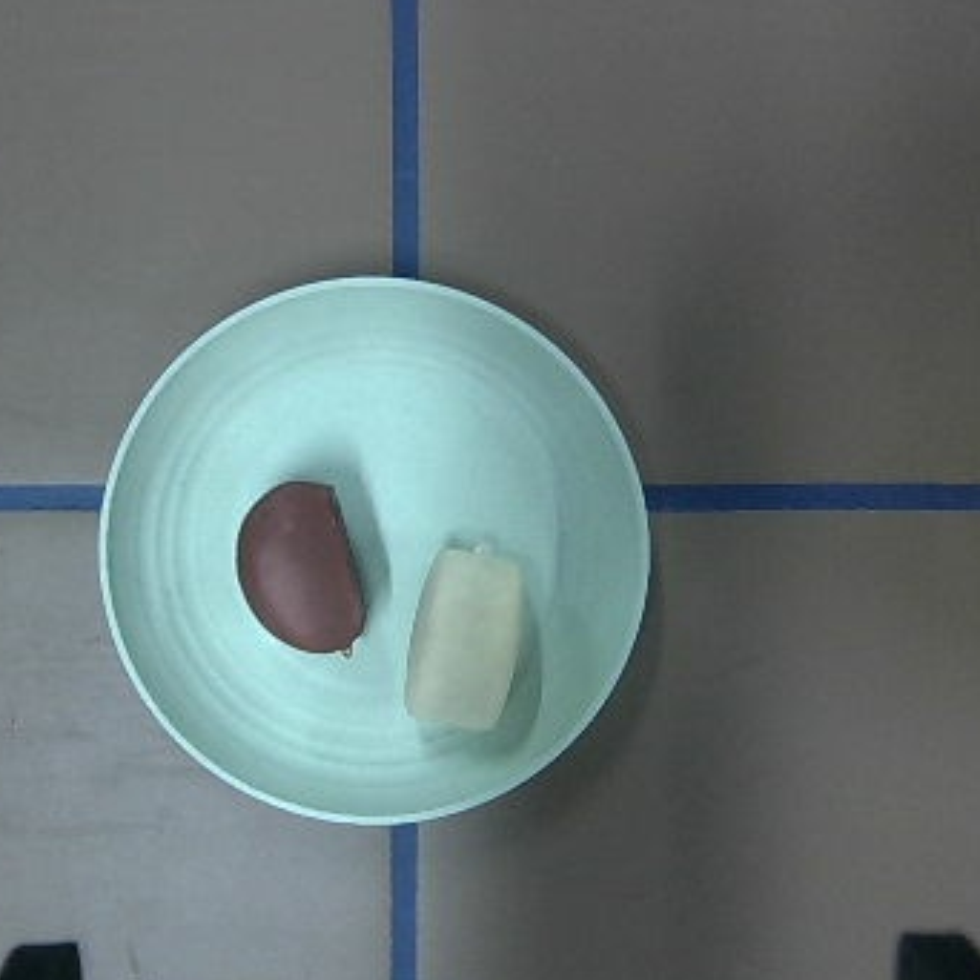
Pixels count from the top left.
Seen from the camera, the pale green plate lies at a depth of 500 millimeters.
